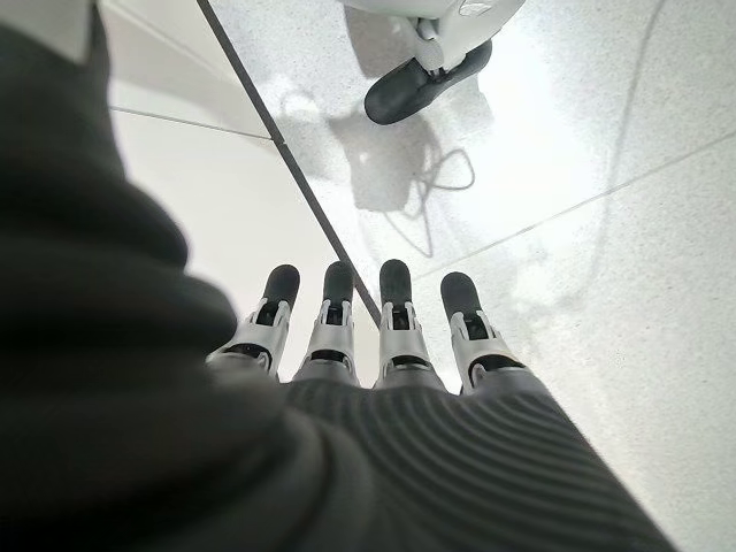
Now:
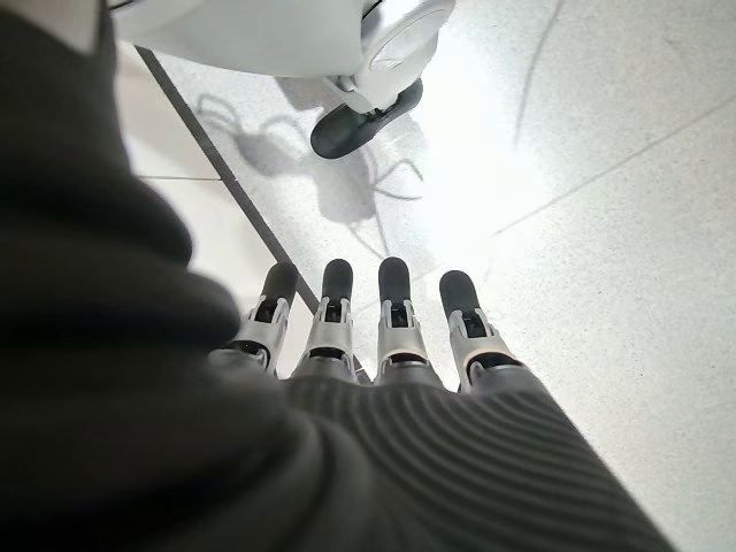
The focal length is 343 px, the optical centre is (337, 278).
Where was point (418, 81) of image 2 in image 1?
[489, 40]
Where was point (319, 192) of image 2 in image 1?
[367, 160]
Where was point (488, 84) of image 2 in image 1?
[566, 47]
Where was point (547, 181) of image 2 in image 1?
[624, 159]
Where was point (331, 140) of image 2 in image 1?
[386, 103]
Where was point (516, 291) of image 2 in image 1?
[574, 279]
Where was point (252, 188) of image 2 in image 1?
[300, 152]
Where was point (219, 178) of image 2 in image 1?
[269, 137]
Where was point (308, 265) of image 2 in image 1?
[350, 235]
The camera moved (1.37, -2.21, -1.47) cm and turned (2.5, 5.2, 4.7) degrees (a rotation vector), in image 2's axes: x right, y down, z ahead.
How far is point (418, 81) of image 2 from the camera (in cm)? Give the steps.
Same point in image 1: (489, 40)
Lens distortion: small
Without the rotation = (489, 40) rotated by (-2.5, -5.2, -4.7) degrees = (432, 59)
Shift in y = 59 − 81 = -22 px
Pixels from centre = 59 − 278 = -219 px
Depth = (focal length × move down − pixels from centre × move ahead) ÷ shift = (343 × (-2.21) − (-219) × (-1.47)) ÷ (-22) = (-758.03 − 321.93) ÷ (-22) = -1079.96 ÷ (-22) = 49.1 cm
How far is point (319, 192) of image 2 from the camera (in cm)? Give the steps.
Same point in image 1: (367, 160)
Lens distortion: small
Without the rotation = (367, 160) rotated by (-2.5, -5.2, -4.7) degrees = (327, 176)
Shift in y = 176 − 192 = -16 px
Pixels from centre = 176 − 278 = -102 px
Depth = (focal length × move down − pixels from centre × move ahead) ÷ shift = (343 × (-2.21) − (-102) × (-1.47)) ÷ (-16) = (-758.03 − 149.94) ÷ (-16) = -907.97 ÷ (-16) = 56.7 cm
